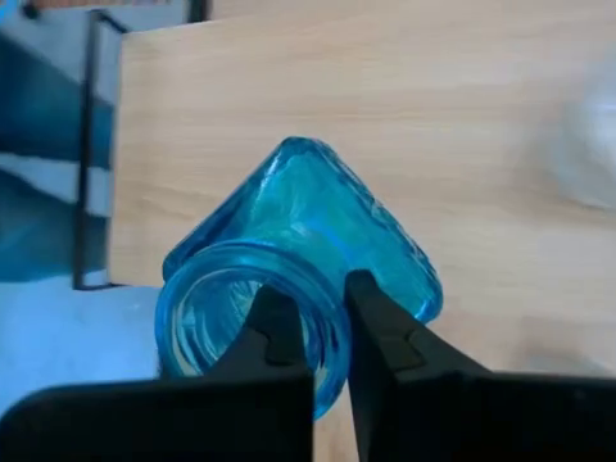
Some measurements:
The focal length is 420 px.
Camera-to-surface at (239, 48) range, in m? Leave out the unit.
0.295

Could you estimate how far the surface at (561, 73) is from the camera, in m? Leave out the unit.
0.248

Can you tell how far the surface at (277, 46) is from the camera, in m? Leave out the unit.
0.289

